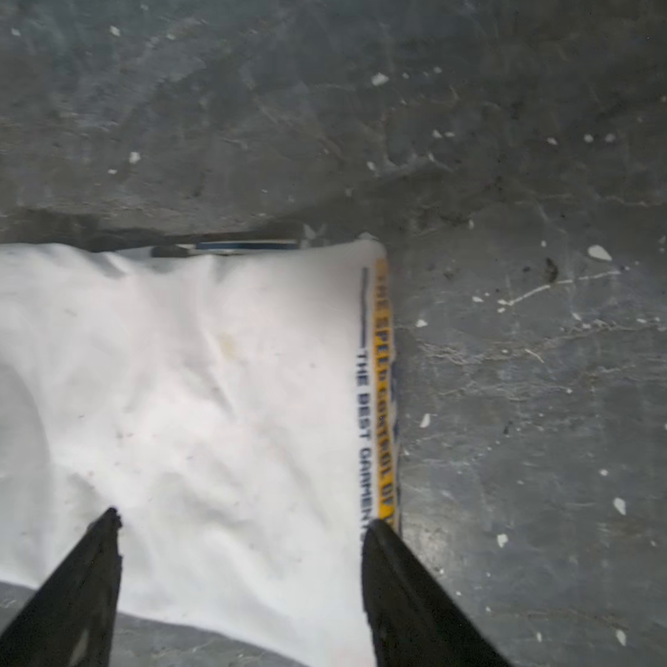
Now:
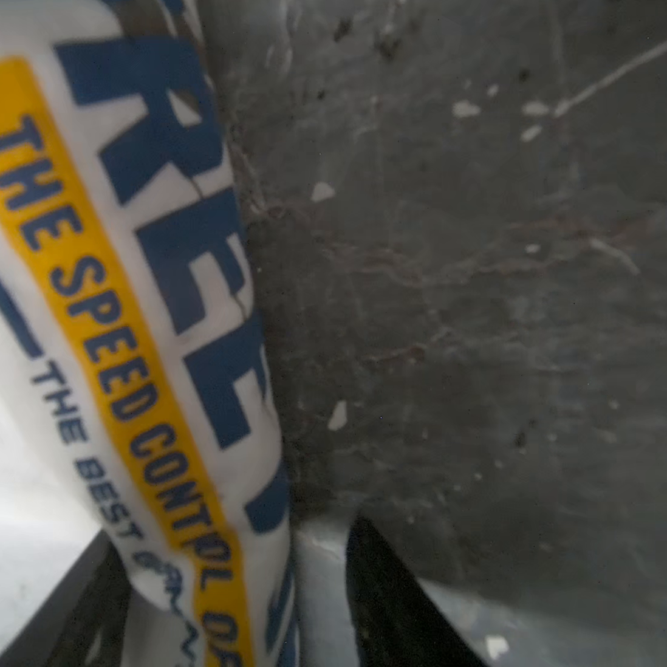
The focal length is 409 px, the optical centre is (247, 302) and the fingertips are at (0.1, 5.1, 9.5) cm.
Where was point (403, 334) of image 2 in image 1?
[455, 383]
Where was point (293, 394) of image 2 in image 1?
[404, 410]
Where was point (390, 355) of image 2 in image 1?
[449, 392]
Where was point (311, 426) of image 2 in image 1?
[412, 426]
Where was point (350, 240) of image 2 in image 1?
[432, 343]
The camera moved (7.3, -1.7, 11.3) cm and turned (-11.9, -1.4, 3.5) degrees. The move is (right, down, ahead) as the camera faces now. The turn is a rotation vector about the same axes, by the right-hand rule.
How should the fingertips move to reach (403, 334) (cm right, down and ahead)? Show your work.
In image 1: (455, 383)
Lens distortion: small
With the camera's turn undone = (455, 383) rotated by (11.9, 1.4, -3.5) degrees = (466, 285)
Shift in x = 466 − 403 = 63 px
Pixels from centre = 466 − 247 = 219 px
Depth = (focal length × move right − pixels from centre × move ahead) / shift = (409 × 7.3 − 219 × 11.3) / 63 = (2985.7 − 2474.7) / 63 = 511 / 63 = 8.1 cm
Right of the camera = (x − centre x) × depth / focal length = (403 − 247) × 8.1 / 409 = 3.1 cm
Down from the camera = (y − centre y) × depth / focal length = (334 − 302) × 8.1 / 409 = 0.6 cm
Offset = (right, down, depth) − fingertips = (3.1, 0.6, 8.1) − (0.1, 5.1, 9.5) = (3.0, -4.5, -1.4) cm
Would the fingertips close on that exact spot? no
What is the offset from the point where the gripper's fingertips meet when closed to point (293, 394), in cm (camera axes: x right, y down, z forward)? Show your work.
In image 1: (404, 410)
Lens distortion: small
With the camera's turn undone = (404, 410) rotated by (11.9, 1.4, -3.5) degrees = (414, 314)
Shift in x = 414 − 293 = 121 px
Pixels from centre = 414 − 247 = 167 px
Depth = (focal length × move right − pixels from centre × move ahead) / shift = (409 × 7.3 − 167 × 11.3) / 121 = (2985.7 − 1887.1) / 121 = 1098.6 / 121 = 9.1 cm
Right of the camera = (x − centre x) × depth / focal length = (293 − 247) × 9.1 / 409 = 1.0 cm
Down from the camera = (y − centre y) × depth / focal length = (394 − 302) × 9.1 / 409 = 2.0 cm
Offset = (right, down, depth) − fingertips = (1.0, 2.0, 9.1) − (0.1, 5.1, 9.5) = (0.9, -3.1, -0.4) cm
Would the fingertips close on that exact spot? no
